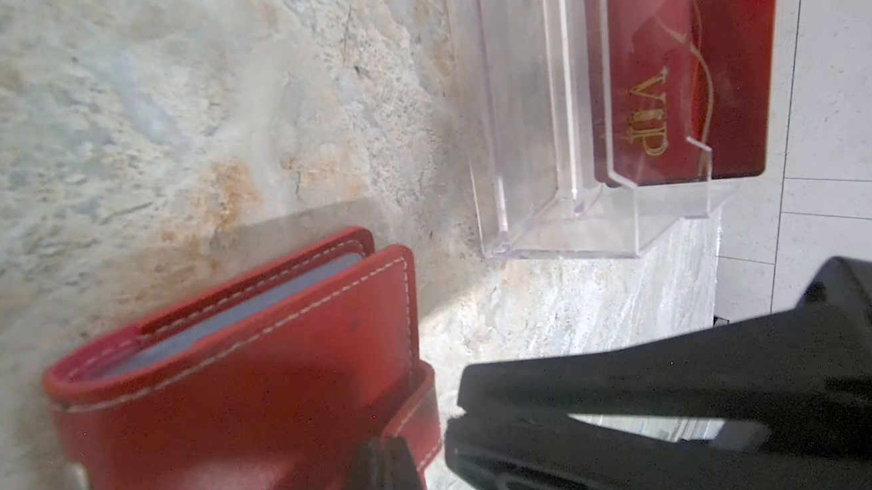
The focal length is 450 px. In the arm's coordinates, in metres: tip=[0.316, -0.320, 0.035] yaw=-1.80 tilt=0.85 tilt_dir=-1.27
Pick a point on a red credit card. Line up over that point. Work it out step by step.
Red credit card: pixel (681, 41)
Going straight down, the gripper lands at: (339, 434)
Offset right in the image ~ 0.111 m
Offset up in the image ~ 0.094 m
Image right, in the arm's axes = (cos(yaw), sin(yaw)) = (cos(-1.80), sin(-1.80)) = (-0.227, -0.974)
Image up, in the arm's axes = (-sin(yaw), cos(yaw)) = (0.974, -0.227)
Move = offset right * image right + offset up * image up = 0.111 * (-0.227, -0.974) + 0.094 * (0.974, -0.227) = (0.066, -0.129) m
Target = tip + move = (0.316, -0.320) + (0.066, -0.129) = (0.382, -0.449) m
Length of the move = sqrt(0.066**2 + (-0.129)**2) = 0.145 m
Lined up already (within 0.02 m)? 0.145 >= 0.02, so no
